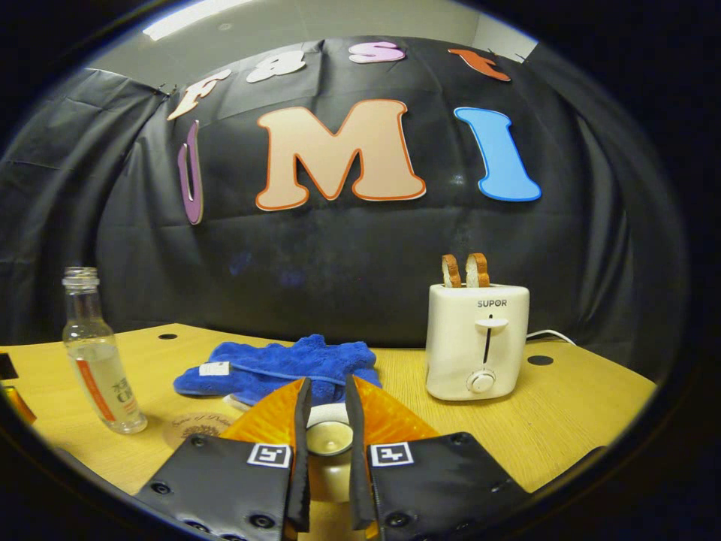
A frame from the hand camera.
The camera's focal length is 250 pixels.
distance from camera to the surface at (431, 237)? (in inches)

19

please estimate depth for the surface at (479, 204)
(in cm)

45

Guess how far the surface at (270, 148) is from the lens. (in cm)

49

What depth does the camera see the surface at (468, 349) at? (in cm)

25

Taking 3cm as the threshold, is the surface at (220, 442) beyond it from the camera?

Yep.

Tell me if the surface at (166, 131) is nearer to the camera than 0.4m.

Nope.

